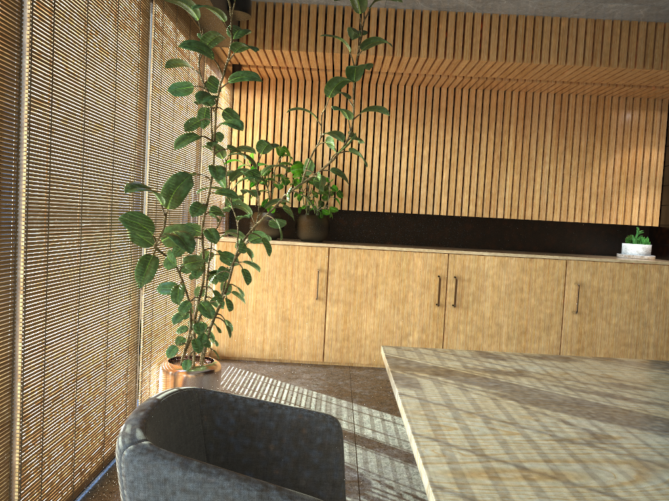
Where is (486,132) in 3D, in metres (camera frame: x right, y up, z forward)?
(1.70, 1.33, 6.54)

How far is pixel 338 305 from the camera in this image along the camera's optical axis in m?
6.04

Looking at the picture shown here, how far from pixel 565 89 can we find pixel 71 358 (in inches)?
221

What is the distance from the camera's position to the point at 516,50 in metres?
5.37

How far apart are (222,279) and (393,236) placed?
3.00 meters

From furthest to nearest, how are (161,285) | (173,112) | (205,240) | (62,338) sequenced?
(205,240) → (173,112) → (161,285) → (62,338)

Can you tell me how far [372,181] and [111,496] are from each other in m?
4.38

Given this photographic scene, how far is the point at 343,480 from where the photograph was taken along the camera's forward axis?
2035 millimetres

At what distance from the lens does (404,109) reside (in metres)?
6.53

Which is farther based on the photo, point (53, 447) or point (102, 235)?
point (102, 235)

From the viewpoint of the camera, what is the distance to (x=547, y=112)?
6522mm

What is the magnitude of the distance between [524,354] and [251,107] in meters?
4.70

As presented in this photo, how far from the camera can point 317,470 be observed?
6.64 ft

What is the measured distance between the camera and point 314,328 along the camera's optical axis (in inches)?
238

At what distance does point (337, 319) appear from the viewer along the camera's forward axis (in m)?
6.05

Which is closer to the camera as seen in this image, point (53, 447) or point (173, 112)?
point (53, 447)

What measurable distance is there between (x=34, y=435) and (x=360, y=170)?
15.4ft

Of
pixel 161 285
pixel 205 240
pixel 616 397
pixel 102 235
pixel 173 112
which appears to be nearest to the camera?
pixel 616 397

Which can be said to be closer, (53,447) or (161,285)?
(53,447)

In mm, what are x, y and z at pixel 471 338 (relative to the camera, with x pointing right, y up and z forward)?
(1426, -911, 6049)

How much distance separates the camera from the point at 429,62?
553 centimetres

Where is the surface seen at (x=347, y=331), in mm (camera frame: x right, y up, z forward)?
(136, -843, 6053)

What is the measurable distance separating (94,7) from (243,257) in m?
3.40
